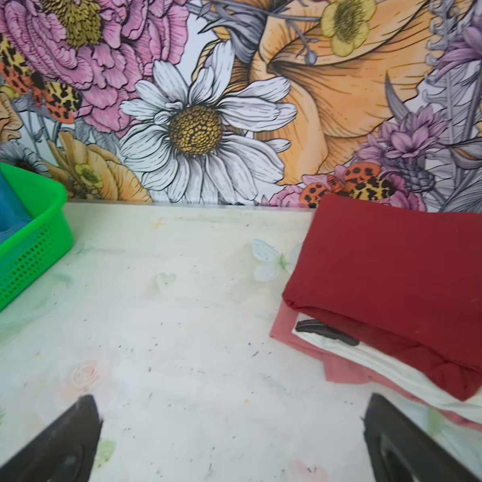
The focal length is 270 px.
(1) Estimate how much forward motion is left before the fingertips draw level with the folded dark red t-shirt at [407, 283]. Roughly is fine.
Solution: 0.19 meters
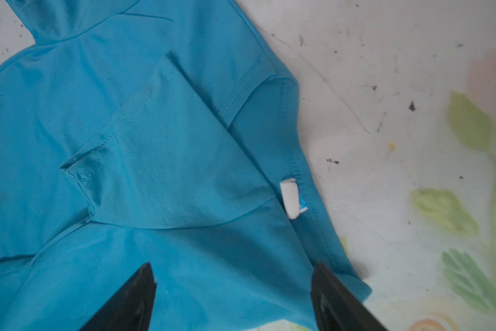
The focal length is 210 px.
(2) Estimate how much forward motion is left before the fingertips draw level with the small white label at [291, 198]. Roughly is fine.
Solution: 0.06 meters
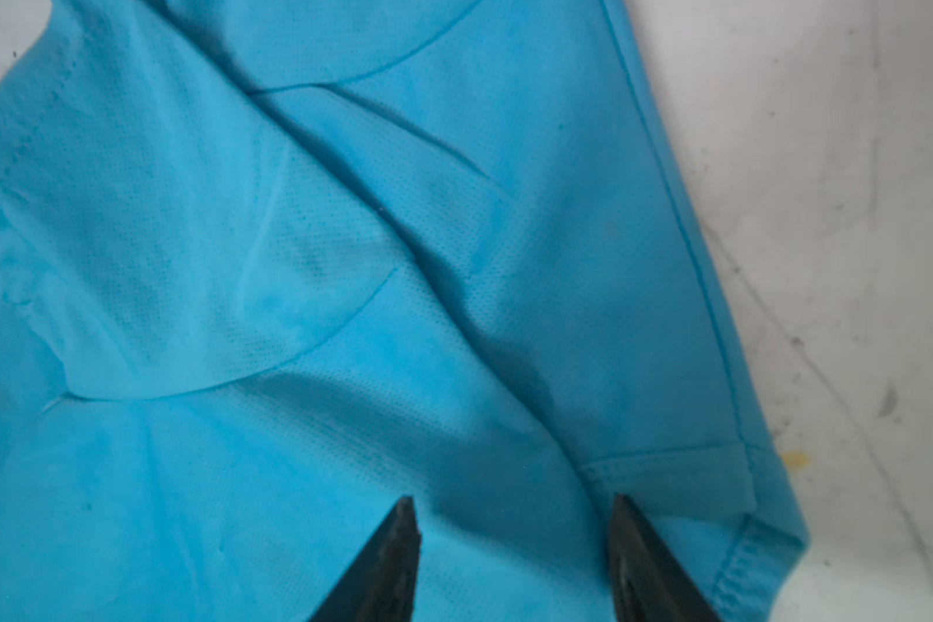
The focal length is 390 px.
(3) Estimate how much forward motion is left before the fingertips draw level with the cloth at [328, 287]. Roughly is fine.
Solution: 0.04 meters
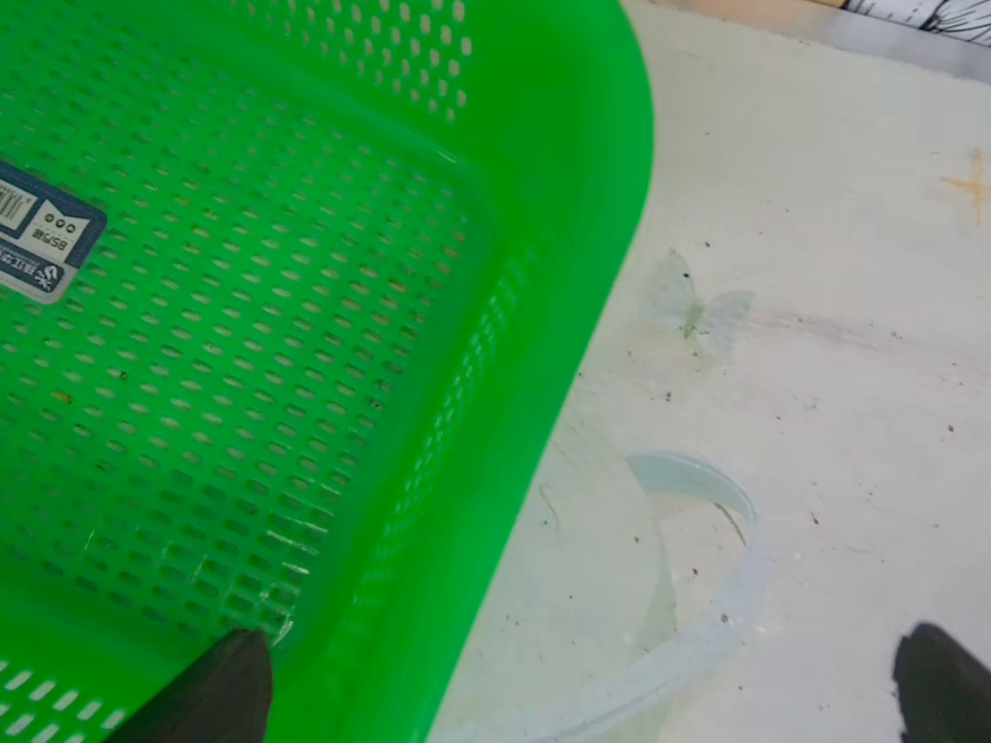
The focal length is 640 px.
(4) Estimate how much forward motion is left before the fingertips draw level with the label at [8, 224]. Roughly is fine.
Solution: 0.16 meters
